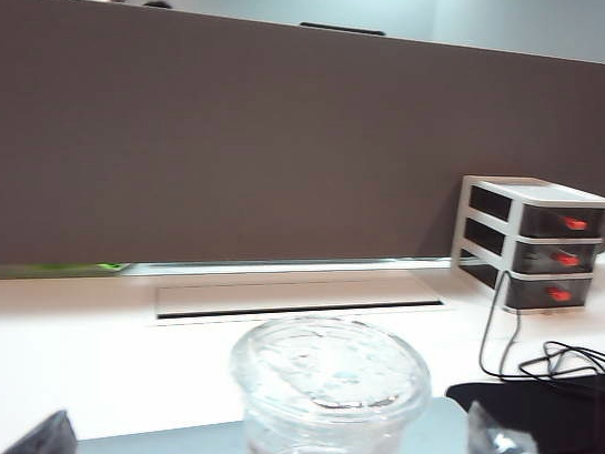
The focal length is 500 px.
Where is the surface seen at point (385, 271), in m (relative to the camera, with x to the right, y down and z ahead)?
(0.131, 0.070, 0.786)

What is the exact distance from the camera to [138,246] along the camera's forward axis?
0.671 metres

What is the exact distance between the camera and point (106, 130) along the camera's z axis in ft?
2.030

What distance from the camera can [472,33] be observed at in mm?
2466

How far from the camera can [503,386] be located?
0.478 m

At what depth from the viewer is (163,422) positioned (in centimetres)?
40.0

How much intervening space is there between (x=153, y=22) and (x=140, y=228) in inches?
9.93

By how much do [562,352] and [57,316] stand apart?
56.5cm

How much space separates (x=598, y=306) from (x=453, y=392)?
0.382 metres

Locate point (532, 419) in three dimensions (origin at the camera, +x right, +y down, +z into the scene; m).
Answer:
(0.199, 0.166, 0.433)

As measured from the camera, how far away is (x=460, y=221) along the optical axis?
0.793 meters

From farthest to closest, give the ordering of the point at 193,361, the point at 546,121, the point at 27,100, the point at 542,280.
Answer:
1. the point at 546,121
2. the point at 542,280
3. the point at 27,100
4. the point at 193,361

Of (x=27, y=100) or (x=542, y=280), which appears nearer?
(x=27, y=100)

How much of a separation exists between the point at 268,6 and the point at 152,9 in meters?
2.170

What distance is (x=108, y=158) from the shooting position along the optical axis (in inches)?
24.75

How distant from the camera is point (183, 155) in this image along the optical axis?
0.650 meters

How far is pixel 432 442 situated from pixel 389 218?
16.65 inches

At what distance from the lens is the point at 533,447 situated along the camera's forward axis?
396 millimetres

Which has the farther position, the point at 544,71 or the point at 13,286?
the point at 544,71

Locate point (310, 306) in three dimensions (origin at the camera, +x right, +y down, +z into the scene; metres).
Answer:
(0.010, 0.101, 0.634)

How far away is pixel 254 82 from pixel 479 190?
0.368 m

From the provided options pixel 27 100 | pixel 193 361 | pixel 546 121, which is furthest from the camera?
pixel 546 121

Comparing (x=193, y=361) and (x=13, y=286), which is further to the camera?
(x=13, y=286)
